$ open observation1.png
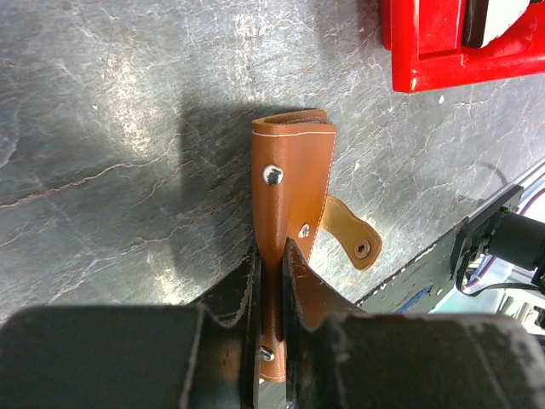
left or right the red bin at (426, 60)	right
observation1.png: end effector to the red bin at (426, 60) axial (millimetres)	57
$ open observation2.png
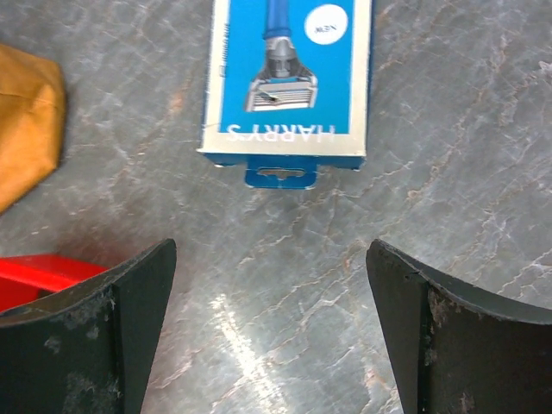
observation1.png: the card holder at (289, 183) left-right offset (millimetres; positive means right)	6
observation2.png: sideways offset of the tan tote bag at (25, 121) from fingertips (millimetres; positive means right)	-197
